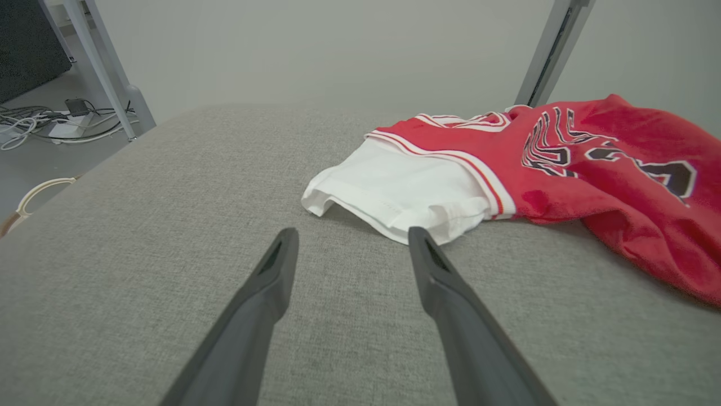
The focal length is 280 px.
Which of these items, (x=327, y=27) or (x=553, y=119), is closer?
(x=553, y=119)

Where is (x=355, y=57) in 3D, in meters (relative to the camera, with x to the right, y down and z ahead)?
(-0.011, -0.338, 0.575)

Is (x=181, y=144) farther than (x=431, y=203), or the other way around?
(x=181, y=144)

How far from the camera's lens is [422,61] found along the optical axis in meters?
0.56

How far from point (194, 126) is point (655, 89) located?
2.718ft

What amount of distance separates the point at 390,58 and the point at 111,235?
56.6 cm

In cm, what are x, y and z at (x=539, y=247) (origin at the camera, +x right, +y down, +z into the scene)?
(11.1, 1.8, 17.0)

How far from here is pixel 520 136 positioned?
233 mm

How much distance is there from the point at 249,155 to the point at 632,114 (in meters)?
0.39

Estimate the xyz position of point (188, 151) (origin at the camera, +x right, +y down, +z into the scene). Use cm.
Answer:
(-16.2, -6.2, 25.6)

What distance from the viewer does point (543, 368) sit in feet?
0.40

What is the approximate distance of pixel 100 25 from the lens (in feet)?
1.91

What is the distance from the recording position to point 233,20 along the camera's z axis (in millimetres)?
555

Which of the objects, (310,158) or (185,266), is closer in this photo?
(185,266)

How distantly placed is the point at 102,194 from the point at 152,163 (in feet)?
0.16

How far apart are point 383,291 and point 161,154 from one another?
0.25 metres

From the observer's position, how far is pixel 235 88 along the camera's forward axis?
65.7 centimetres

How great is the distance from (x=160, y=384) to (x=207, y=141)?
0.22 meters

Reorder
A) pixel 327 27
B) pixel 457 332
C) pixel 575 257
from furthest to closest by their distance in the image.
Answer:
1. pixel 327 27
2. pixel 575 257
3. pixel 457 332

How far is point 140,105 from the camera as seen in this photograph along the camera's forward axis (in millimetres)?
720

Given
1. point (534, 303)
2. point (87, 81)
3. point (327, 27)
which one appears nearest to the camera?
point (534, 303)

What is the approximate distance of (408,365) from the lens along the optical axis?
12.2 cm

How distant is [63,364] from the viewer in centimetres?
12.1
